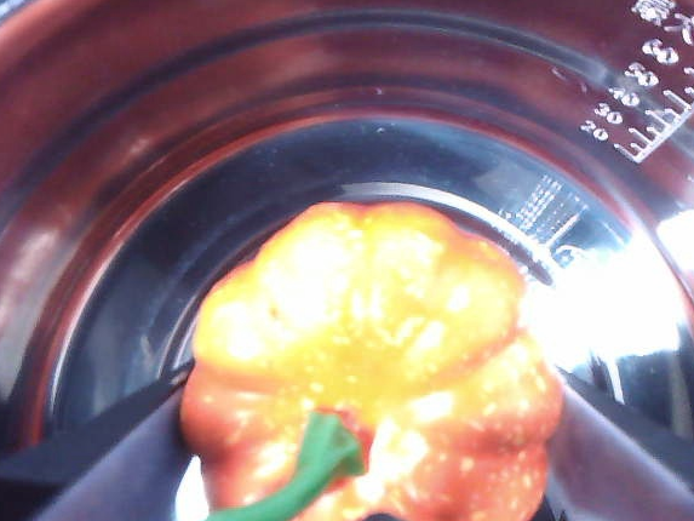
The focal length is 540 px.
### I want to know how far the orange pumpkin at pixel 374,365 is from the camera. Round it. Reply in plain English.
10cm, roughly.

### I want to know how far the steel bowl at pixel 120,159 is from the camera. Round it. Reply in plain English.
15cm, roughly.

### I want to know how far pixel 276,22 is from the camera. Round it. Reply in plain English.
14cm, roughly.

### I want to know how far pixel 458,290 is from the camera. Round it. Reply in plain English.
10cm, roughly.

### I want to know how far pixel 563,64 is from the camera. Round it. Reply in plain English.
14cm, roughly.

